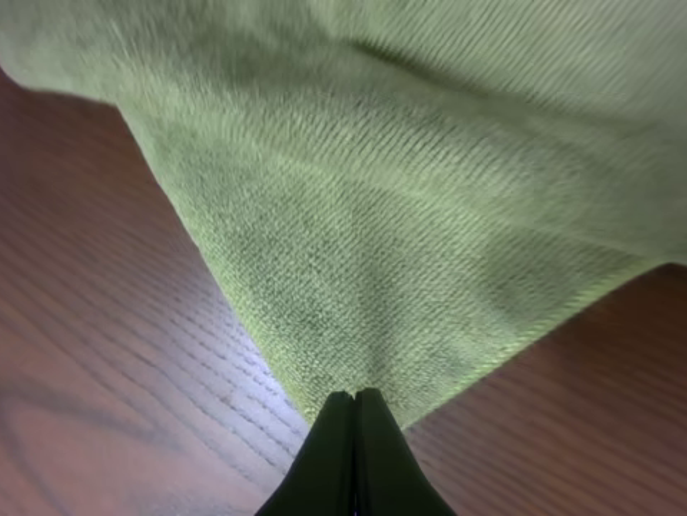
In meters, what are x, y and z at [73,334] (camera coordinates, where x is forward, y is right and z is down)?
(0.197, -0.115, 0.033)

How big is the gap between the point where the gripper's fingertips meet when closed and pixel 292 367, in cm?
6.0

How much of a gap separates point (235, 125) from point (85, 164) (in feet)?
0.300

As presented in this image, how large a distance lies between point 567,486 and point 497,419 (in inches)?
1.13

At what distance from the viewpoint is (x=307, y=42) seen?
0.142m

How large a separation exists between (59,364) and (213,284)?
0.090 m

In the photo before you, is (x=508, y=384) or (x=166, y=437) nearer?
(x=508, y=384)

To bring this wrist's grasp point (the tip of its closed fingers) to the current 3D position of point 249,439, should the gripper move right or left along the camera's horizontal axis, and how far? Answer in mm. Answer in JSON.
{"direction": "left", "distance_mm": 36}

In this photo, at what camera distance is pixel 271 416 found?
17.3 centimetres

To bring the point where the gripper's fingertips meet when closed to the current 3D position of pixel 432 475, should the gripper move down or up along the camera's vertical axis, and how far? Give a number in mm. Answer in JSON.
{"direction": "down", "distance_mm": 39}

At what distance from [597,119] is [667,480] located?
4.17 inches

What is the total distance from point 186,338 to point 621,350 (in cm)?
14.9

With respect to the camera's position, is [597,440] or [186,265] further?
[186,265]

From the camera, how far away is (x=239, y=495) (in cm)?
18.2

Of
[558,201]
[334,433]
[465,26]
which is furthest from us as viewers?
[465,26]

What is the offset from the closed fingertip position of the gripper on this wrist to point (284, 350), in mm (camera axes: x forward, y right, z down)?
(57, -20, -4)

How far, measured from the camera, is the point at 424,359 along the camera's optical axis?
0.465 ft

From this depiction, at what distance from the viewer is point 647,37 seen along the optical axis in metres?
0.121

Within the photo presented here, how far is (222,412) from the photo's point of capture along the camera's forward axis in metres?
0.179

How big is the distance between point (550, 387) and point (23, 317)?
0.707 ft

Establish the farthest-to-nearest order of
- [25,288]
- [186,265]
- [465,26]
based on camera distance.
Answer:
[25,288]
[186,265]
[465,26]

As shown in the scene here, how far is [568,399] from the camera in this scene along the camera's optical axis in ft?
0.456

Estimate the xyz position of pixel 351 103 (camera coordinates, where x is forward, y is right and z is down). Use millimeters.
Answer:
(120, 2, -40)

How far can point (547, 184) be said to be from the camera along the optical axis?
0.368 feet

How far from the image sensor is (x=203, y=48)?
0.133 metres

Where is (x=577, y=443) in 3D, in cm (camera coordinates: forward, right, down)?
(14.0, 7.1, 5.6)

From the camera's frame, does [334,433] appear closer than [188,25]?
Yes
